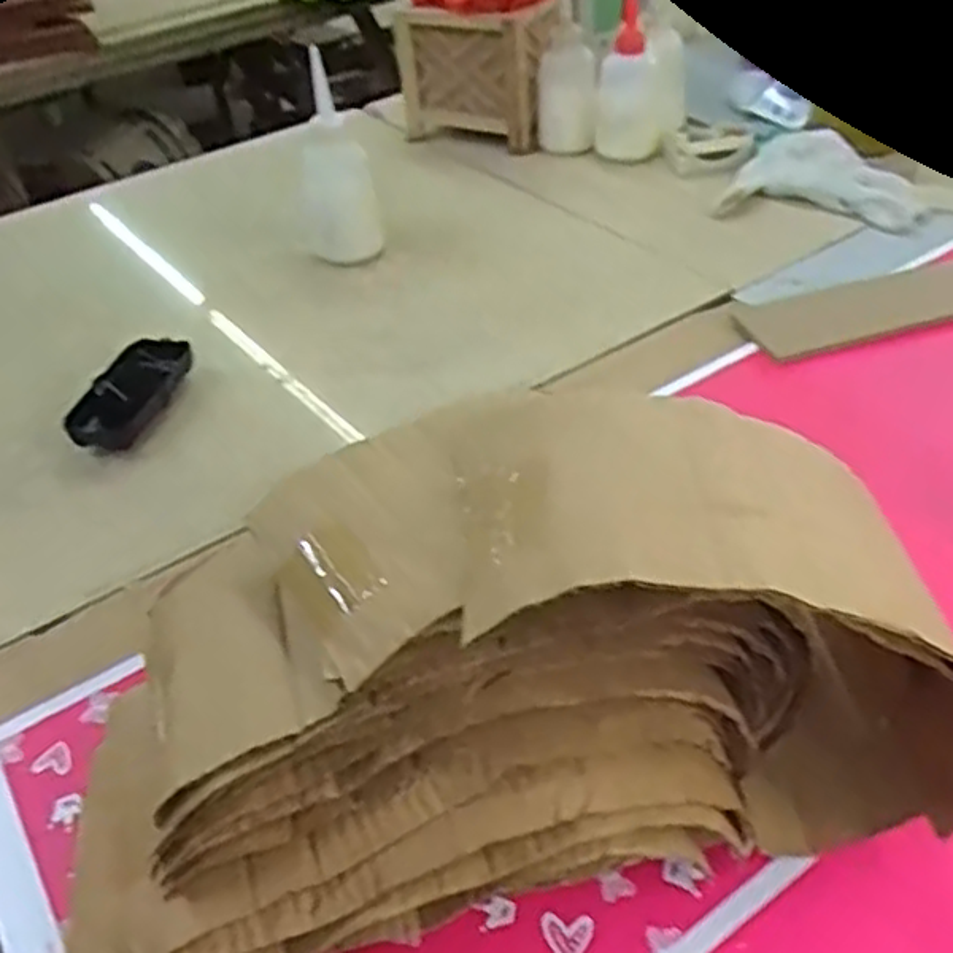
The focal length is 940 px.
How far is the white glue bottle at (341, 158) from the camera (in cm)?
77.7
